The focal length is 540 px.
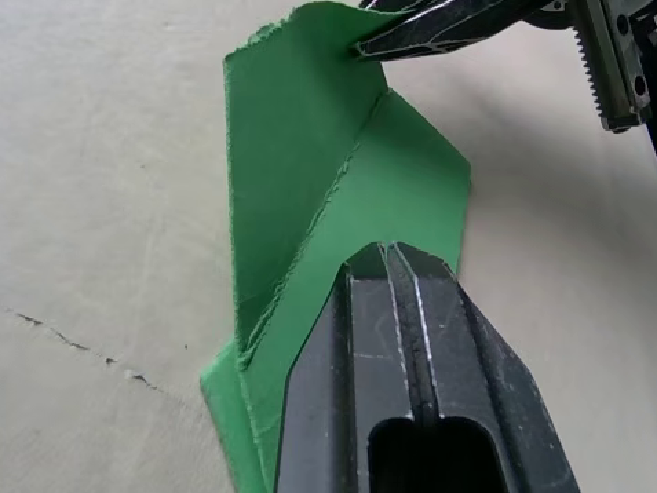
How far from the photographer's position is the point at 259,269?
0.332 ft

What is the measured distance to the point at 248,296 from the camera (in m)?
0.098

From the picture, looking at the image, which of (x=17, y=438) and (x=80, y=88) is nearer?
(x=17, y=438)

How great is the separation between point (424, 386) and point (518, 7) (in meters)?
0.122

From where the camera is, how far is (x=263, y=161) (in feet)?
0.344

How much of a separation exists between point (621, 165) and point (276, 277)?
0.221m

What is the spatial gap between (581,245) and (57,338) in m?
0.172

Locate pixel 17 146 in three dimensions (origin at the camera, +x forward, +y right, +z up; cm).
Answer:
(9.1, -5.2, 1.7)

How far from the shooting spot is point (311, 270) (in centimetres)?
10.8

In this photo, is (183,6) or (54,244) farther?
(183,6)

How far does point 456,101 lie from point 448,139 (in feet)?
0.089

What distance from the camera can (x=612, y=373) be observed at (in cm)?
15.7

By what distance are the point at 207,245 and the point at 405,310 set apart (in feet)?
0.147

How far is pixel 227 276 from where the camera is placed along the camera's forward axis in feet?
0.327

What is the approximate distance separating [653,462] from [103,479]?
139 mm

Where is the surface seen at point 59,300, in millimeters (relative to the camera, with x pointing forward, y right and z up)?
(83, -40, -8)

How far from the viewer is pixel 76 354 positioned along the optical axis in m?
0.080

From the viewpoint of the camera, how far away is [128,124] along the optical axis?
0.106 meters

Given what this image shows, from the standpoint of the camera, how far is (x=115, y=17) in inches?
4.69

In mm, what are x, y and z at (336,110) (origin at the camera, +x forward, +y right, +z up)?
(133, 2, 33)

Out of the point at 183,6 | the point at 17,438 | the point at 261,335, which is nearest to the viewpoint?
the point at 17,438

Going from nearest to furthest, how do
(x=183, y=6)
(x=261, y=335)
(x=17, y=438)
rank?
(x=17, y=438), (x=261, y=335), (x=183, y=6)

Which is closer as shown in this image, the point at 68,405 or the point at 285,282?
the point at 68,405
